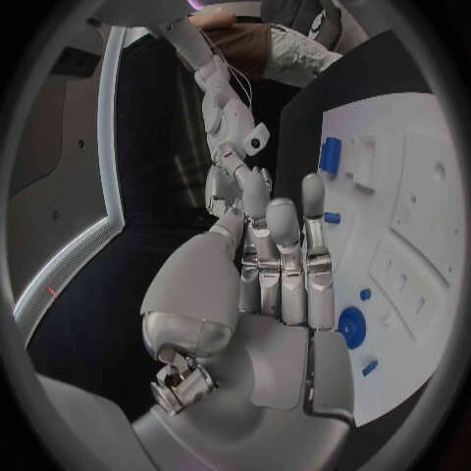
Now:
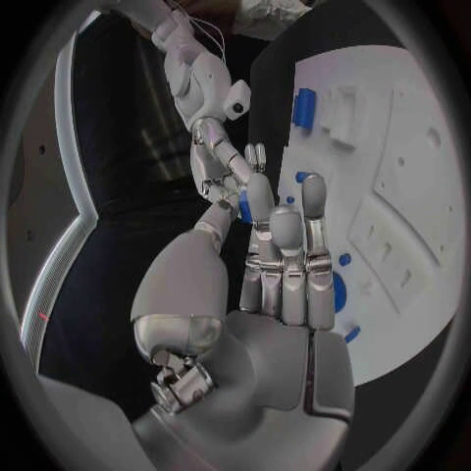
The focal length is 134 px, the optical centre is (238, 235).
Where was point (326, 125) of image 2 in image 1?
[349, 170]
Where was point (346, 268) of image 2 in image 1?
[367, 302]
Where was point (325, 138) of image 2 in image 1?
[349, 183]
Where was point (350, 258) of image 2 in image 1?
[370, 292]
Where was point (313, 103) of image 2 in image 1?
[338, 151]
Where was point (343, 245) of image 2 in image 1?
[364, 281]
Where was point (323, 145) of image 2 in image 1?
[347, 189]
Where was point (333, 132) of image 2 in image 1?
[355, 177]
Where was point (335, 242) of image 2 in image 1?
[357, 279]
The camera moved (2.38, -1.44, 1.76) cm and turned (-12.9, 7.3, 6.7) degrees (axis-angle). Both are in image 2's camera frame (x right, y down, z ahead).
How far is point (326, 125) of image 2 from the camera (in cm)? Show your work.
In image 1: (349, 170)
Lens distortion: too large to triangulate
Depth: about 15.3 cm
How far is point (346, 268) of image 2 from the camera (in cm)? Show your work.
In image 1: (367, 302)
Lens distortion: too large to triangulate
Depth: about 16.6 cm
